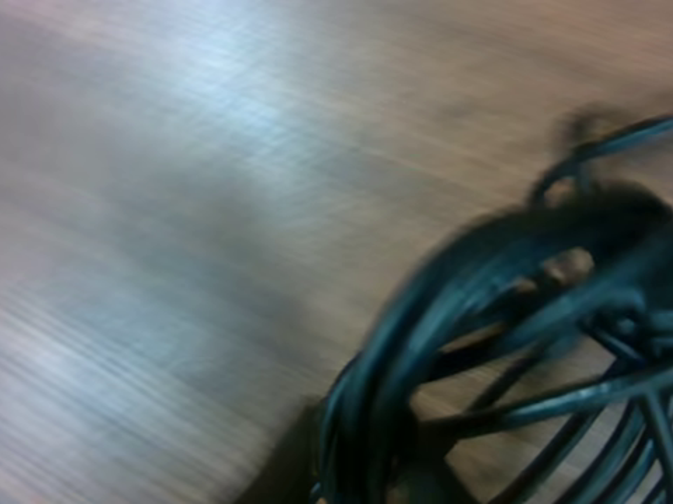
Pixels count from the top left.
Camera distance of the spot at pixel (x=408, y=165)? 0.174m.
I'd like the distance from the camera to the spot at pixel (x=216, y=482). 0.205m.
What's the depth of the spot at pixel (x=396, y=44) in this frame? 0.173m.
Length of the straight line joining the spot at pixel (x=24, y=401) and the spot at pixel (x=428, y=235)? 0.212m.
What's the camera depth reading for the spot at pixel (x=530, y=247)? 0.091m.
